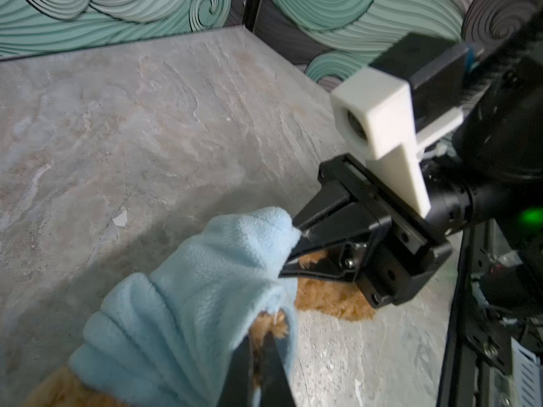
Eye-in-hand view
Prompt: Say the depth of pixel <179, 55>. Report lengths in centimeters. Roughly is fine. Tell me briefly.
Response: The range from the camera to pixel <179, 55> is 47 centimeters.

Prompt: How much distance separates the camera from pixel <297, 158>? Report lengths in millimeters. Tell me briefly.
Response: Pixel <297, 158> has a depth from the camera of 424 millimeters.

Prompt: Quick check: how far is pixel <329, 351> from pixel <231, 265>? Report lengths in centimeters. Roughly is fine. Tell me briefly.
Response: The distance separating pixel <329, 351> and pixel <231, 265> is roughly 21 centimeters.

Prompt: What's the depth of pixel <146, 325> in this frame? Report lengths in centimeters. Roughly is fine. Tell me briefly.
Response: The estimated depth of pixel <146, 325> from the camera is 11 centimeters.

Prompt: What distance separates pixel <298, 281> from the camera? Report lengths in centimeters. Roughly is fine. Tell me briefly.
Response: The camera sees pixel <298, 281> at a depth of 18 centimeters.

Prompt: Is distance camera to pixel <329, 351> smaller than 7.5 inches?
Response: Nope.

